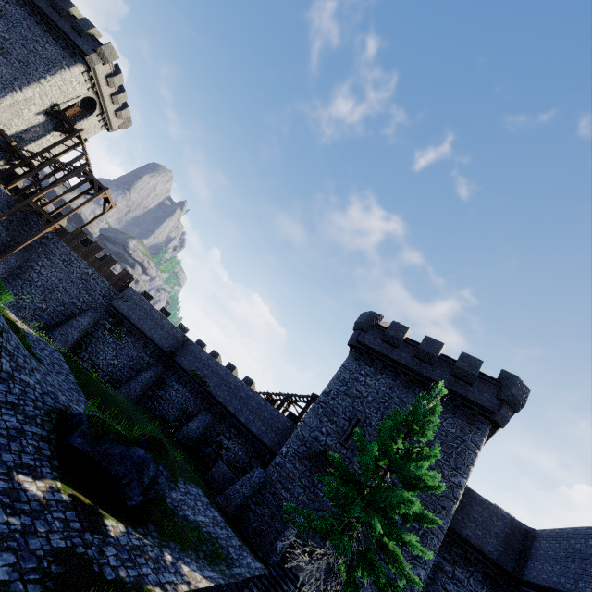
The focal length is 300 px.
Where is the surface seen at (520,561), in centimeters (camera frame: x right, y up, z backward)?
(1181, -1400, -1559)

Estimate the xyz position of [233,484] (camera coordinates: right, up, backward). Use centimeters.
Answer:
(-430, -1296, -2038)

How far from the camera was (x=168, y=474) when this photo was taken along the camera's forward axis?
11.7m

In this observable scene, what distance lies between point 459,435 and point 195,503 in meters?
15.5

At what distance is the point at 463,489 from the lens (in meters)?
16.6

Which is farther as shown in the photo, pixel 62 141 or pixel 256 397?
pixel 62 141

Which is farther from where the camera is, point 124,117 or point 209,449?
point 124,117

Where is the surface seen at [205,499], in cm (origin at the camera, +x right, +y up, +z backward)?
(-509, -1147, -1672)

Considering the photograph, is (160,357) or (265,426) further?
(160,357)

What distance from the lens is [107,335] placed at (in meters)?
29.9

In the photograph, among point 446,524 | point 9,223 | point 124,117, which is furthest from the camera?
point 124,117

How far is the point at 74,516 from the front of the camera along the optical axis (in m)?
7.95

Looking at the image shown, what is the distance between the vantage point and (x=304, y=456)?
1864cm

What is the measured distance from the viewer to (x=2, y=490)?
7.00m

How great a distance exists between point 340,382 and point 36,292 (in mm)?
29662

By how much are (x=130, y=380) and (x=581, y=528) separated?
32713 millimetres

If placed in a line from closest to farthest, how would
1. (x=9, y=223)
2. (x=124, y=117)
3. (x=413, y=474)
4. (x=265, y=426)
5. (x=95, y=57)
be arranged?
(x=413, y=474) → (x=265, y=426) → (x=9, y=223) → (x=95, y=57) → (x=124, y=117)

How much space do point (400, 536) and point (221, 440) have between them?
1909cm

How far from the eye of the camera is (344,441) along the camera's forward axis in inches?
755

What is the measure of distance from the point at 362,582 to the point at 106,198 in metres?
39.7

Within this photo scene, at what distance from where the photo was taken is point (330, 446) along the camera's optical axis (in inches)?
760

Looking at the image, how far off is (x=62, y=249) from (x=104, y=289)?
18.2ft

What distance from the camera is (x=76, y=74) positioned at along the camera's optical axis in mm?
30375
